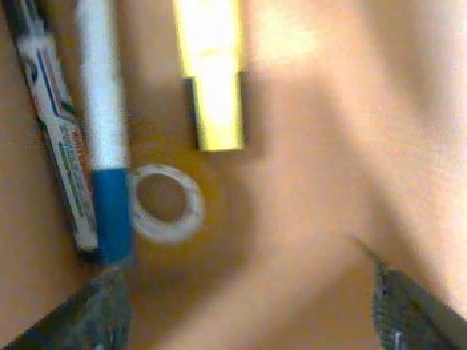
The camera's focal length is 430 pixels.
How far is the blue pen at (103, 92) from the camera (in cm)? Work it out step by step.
Real size ~ 1.6 cm
Edge pixels: (84, 94), (121, 91)
Size in the image = sqrt((121 - 84)**2 + (94 - 91)**2) = 37 px
Distance from the camera = focal length * real size / size in the image = 430 * 1.6 / 37 = 18.6 cm
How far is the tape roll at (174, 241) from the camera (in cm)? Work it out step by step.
Real size ~ 6.5 cm
Edge pixels: (171, 145), (183, 268)
Size in the image = sqrt((183 - 171)**2 + (268 - 145)**2) = 124 px
Distance from the camera = focal length * real size / size in the image = 430 * 6.5 / 124 = 22.5 cm
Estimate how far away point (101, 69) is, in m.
0.192
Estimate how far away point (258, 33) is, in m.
0.218
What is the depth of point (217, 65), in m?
0.205
